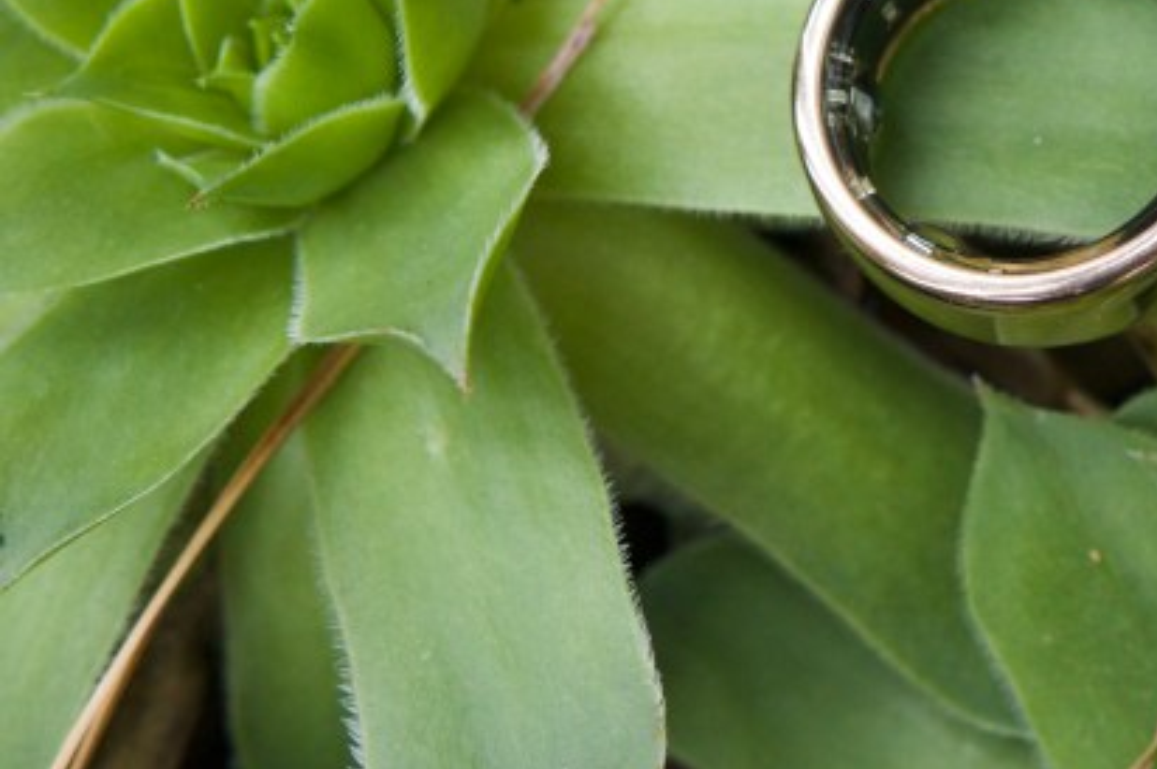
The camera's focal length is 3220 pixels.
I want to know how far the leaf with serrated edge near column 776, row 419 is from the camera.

17.6 centimeters.

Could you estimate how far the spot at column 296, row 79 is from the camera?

16.7 centimeters.

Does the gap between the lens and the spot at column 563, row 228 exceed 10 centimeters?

Yep.

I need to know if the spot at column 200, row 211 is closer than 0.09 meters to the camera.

Nope.

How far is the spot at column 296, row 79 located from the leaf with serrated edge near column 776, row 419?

3.2 centimeters.

